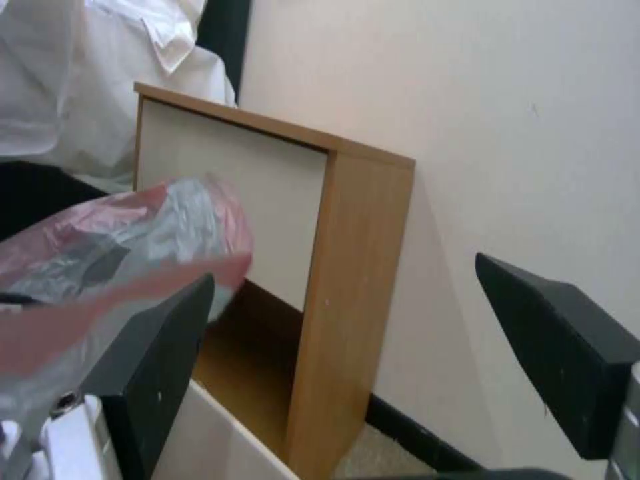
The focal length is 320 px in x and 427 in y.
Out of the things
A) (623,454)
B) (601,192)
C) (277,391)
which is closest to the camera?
(623,454)

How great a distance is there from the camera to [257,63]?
0.820 m

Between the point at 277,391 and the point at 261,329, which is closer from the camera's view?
the point at 277,391

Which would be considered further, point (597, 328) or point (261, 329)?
point (261, 329)

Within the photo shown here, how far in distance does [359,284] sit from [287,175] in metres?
0.189

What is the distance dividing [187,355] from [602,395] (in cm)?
10.8

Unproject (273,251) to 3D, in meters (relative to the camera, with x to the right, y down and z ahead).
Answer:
(-0.062, 0.010, 0.420)

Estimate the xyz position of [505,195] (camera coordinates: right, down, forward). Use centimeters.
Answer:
(32.7, -6.0, 57.2)

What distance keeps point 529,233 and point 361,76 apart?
0.394m

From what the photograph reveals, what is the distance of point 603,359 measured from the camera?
70 millimetres

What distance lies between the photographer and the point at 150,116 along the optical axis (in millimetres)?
518

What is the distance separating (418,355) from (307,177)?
0.447m

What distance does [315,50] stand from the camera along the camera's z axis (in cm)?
73.5

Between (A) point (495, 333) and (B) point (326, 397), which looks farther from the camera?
(A) point (495, 333)

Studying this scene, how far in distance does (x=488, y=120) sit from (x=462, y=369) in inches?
14.17

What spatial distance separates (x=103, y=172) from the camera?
22.18 inches

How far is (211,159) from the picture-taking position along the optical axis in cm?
45.5

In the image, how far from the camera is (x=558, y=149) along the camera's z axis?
0.528 metres

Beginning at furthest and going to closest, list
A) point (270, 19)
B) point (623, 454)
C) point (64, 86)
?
point (270, 19), point (64, 86), point (623, 454)

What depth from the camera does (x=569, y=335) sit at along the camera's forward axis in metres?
0.079

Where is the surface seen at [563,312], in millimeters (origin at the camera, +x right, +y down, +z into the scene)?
(63, 14, 83)

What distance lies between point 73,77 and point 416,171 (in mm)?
563

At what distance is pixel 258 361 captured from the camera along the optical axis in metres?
0.705
